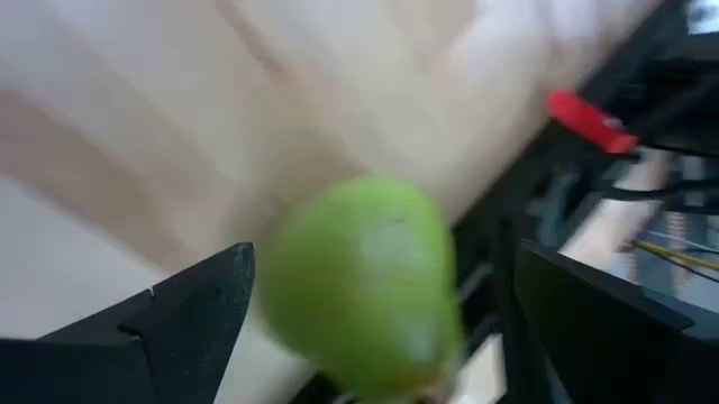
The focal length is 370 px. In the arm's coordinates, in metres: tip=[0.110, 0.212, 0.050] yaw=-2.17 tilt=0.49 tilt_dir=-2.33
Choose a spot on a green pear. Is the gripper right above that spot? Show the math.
Green pear: at (355, 264)
Going straight down, the gripper lands at: (346, 220)
Offset right in the image ≈ -0.002 m
Offset up in the image ≈ -0.013 m
Image right, in the arm's axes = (cos(yaw), sin(yaw)) = (cos(-2.17), sin(-2.17)) = (-0.564, -0.826)
Image up, in the arm's axes = (-sin(yaw), cos(yaw)) = (0.826, -0.564)
Move = offset right · image right + offset up · image up = -0.002 · (-0.564, -0.826) + (-0.013) · (0.826, -0.564) = (-0.010, 0.009) m
Target = tip + move = (0.110, 0.212) + (-0.010, 0.009) = (0.100, 0.221) m
Length of the move = √((-0.010)² + 0.009²) = 0.013 m
Lined up (within 0.02 m)? 0.013 < 0.02, so yes
